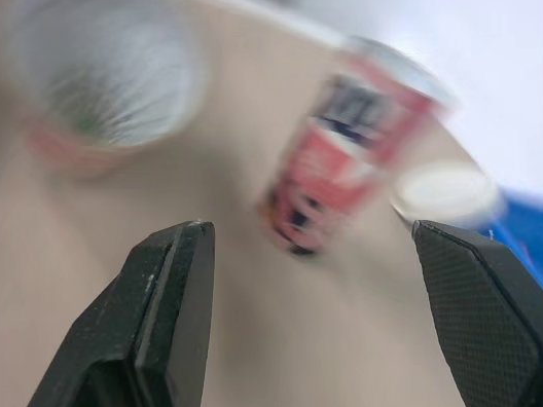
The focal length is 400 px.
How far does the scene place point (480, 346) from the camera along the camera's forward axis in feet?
0.231

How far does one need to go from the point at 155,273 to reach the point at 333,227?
228 millimetres

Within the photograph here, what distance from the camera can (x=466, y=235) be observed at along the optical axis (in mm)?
84

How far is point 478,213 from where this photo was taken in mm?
379

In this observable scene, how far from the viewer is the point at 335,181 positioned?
0.857 ft

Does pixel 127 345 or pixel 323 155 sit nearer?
pixel 127 345

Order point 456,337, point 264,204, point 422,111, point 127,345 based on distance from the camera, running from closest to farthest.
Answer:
point 127,345, point 456,337, point 422,111, point 264,204

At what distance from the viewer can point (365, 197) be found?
0.896ft

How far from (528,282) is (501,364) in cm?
1.5

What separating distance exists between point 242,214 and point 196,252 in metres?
0.233

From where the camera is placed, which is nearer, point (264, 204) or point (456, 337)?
point (456, 337)

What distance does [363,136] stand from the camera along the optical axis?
24.1 cm

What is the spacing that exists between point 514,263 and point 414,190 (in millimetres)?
374

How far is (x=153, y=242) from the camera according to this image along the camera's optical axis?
0.257 feet

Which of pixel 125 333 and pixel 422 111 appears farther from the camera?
pixel 422 111

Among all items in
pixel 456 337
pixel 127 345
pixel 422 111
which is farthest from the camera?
pixel 422 111

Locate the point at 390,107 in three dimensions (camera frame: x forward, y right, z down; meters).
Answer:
(0.228, 0.068, -0.055)

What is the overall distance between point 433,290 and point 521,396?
0.034m

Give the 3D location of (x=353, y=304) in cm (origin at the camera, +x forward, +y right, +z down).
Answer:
(29.7, 6.0, 7.5)

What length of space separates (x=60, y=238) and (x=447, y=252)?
0.682ft

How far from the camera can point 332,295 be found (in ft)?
0.970

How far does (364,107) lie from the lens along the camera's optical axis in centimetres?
23.5

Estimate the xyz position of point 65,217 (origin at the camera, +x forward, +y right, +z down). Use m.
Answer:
(0.233, -0.120, 0.008)
